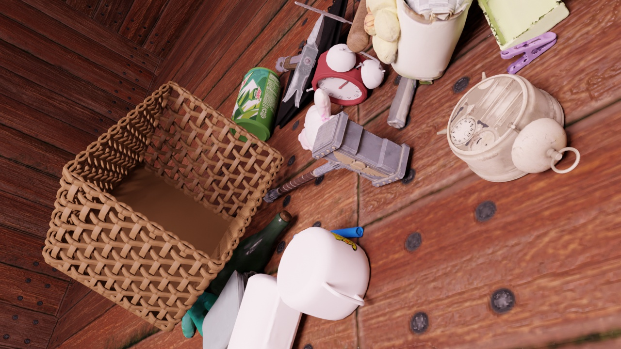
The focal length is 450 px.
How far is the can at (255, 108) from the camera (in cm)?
91.2
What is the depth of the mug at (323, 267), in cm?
49.1
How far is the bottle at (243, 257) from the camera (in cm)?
67.5
